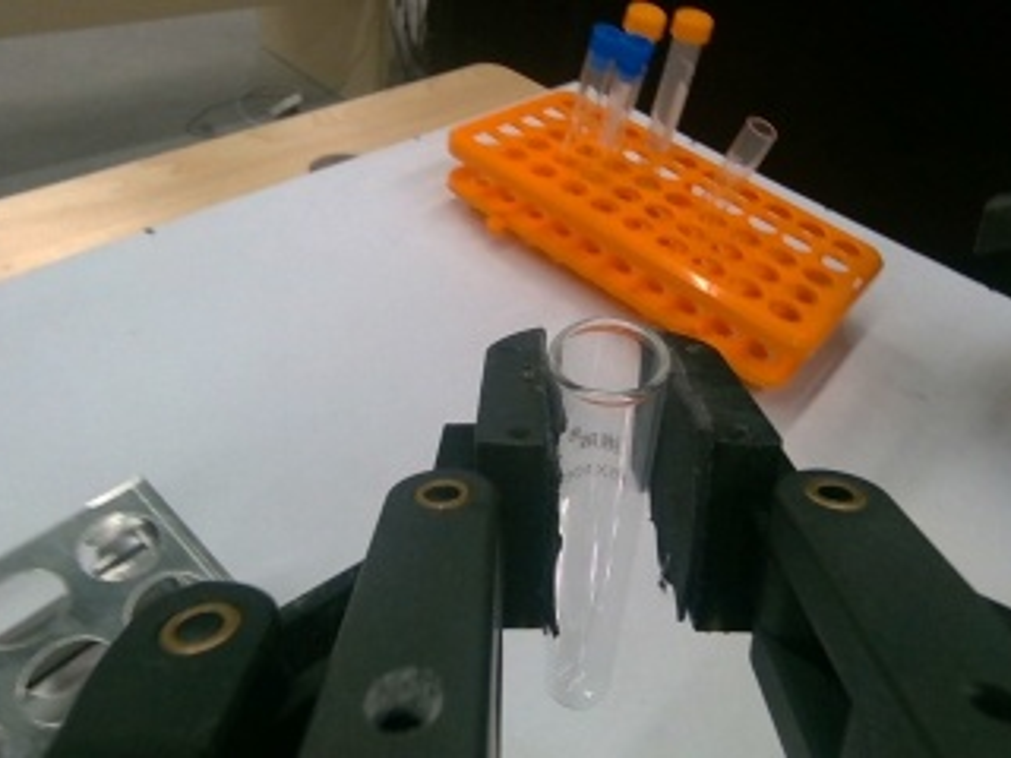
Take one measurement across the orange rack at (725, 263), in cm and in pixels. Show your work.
Actual span ~ 24.1 cm
Edge pixels: (467, 125), (832, 327)
Apparent span = sqrt((832 - 467)**2 + (327 - 125)**2) = 417 px
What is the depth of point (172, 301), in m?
0.340
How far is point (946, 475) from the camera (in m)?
0.343
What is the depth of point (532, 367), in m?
0.099
